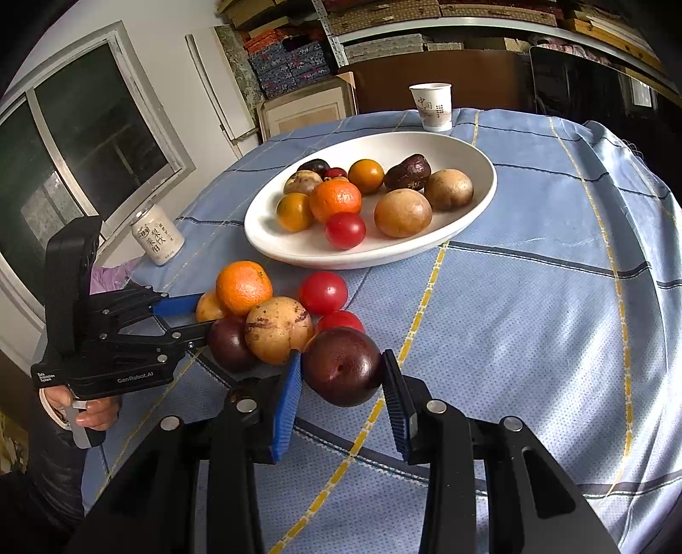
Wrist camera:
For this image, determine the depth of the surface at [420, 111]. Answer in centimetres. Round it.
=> 36 centimeters
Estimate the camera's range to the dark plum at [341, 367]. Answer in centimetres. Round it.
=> 11 centimeters
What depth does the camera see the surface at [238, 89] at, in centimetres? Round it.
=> 117 centimeters
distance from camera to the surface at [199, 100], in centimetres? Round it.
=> 101 centimeters
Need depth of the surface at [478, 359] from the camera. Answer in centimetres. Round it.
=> 13 centimeters
